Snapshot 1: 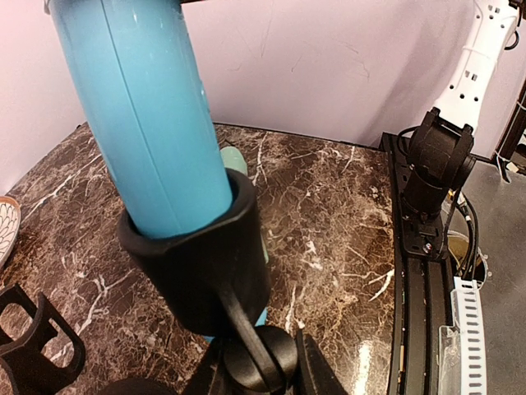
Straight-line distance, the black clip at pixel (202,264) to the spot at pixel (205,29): 58cm.
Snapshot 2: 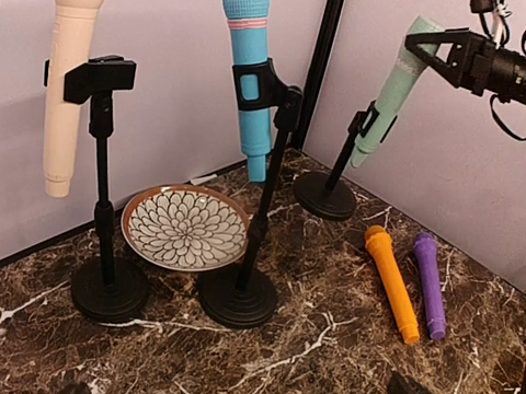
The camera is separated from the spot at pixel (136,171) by 63cm.
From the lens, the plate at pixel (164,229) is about 59cm away.
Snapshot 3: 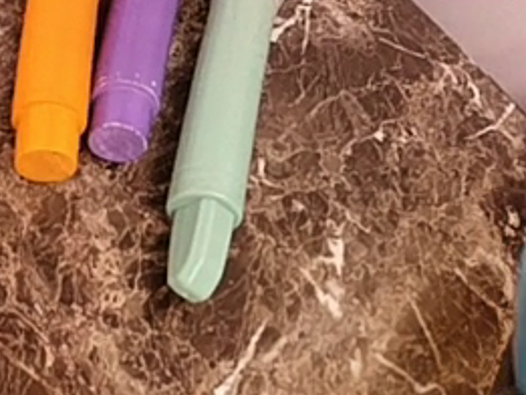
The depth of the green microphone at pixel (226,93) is 31cm.
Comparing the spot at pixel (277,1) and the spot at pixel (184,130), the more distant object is the spot at pixel (277,1).
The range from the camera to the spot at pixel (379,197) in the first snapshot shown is 40cm.
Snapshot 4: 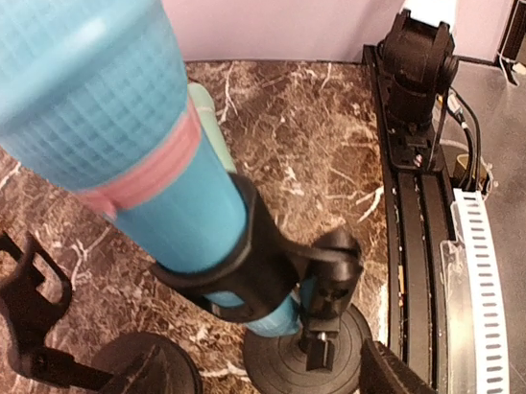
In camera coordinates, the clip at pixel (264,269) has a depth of 10cm.
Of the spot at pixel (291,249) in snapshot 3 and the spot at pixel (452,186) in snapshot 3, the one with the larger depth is the spot at pixel (452,186) in snapshot 3.
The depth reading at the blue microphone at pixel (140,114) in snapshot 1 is 6cm.
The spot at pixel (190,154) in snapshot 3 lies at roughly 28cm from the camera.
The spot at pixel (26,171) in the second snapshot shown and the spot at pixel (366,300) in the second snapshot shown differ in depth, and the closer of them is the spot at pixel (26,171) in the second snapshot shown.
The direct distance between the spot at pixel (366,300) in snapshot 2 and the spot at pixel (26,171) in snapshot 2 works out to 55cm.
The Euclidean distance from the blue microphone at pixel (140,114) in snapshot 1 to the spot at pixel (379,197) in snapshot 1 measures 41cm.
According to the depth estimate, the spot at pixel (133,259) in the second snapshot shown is 53cm from the camera.
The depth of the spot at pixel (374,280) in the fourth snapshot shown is 30cm.
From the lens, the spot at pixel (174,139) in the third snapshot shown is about 32cm away.
